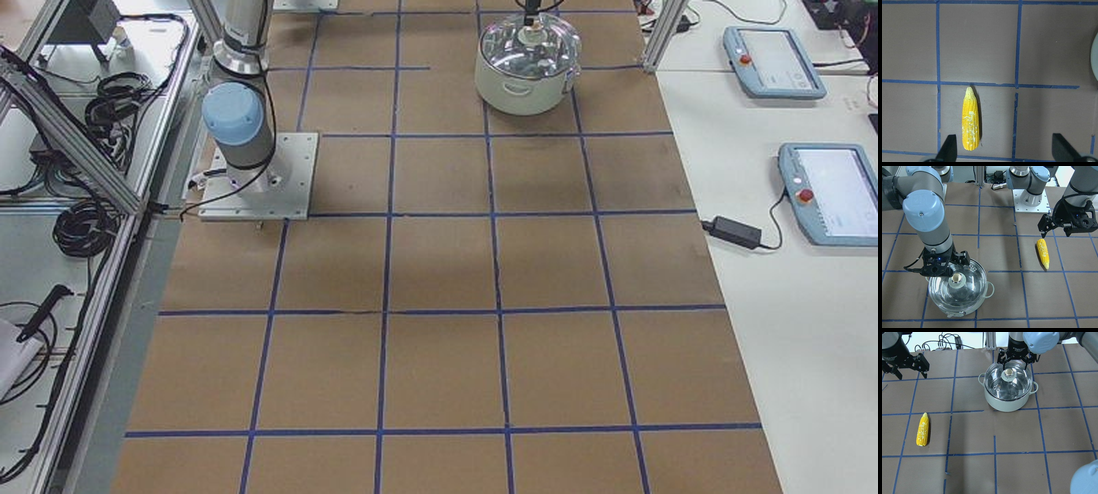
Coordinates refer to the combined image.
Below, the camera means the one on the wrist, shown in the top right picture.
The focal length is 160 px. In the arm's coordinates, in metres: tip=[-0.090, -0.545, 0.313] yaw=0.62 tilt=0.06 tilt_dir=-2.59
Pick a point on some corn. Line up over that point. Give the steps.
Corn: pixel (970, 119)
Spot straight below the gripper: (1000, 89)
Error right in the picture ≈ -0.088 m
Error up in the picture ≈ -0.084 m
Picture right, in the arm's axes = (cos(yaw), sin(yaw)) = (cos(0.62), sin(0.62)) = (0.814, 0.581)
Picture up, in the arm's axes = (-sin(yaw), cos(yaw)) = (-0.581, 0.814)
Move = error right · picture right + error up · picture up = -0.088 · (0.814, 0.581) + (-0.084) · (-0.581, 0.814) = (-0.023, -0.120) m
Goal = tip + move = (-0.090, -0.545) + (-0.023, -0.120) = (-0.113, -0.665) m
Length of the move = √((-0.023)² + (-0.120)²) = 0.122 m
Lined up before the move (within 0.02 m)? 0.122 ≥ 0.02, so no
